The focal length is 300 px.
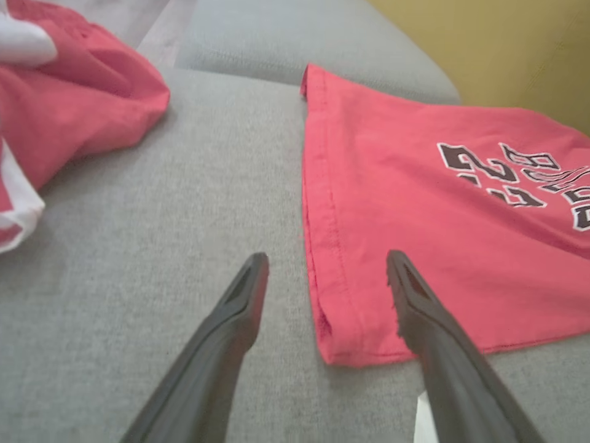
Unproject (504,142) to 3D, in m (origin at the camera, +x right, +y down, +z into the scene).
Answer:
(0.230, -0.088, 0.309)

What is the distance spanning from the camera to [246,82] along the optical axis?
12.95 inches

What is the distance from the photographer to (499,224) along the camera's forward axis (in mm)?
216

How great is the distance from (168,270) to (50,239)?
0.060 metres

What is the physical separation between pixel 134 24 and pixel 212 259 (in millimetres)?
1669

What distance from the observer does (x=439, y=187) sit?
23.3cm

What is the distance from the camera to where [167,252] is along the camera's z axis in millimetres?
161

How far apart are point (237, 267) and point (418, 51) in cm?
77.9

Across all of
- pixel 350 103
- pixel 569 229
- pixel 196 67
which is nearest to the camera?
pixel 569 229

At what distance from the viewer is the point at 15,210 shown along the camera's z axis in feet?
0.463

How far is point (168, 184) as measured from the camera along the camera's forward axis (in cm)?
19.3

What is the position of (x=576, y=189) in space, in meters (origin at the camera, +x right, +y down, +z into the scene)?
(0.255, -0.030, 0.244)

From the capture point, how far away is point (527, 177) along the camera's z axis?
0.269m

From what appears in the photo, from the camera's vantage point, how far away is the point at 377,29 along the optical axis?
715mm

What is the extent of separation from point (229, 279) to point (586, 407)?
0.208 meters

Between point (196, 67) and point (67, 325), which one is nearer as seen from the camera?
point (67, 325)

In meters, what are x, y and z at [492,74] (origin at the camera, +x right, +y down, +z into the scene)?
(0.404, -0.304, 0.579)

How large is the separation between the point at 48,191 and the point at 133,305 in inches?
3.53

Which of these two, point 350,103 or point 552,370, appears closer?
point 552,370

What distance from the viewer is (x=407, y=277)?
88mm

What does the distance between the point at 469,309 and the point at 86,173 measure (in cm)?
24.0

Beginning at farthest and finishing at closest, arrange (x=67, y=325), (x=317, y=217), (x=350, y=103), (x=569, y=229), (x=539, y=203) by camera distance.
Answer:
(x=350, y=103) > (x=539, y=203) > (x=569, y=229) > (x=317, y=217) > (x=67, y=325)
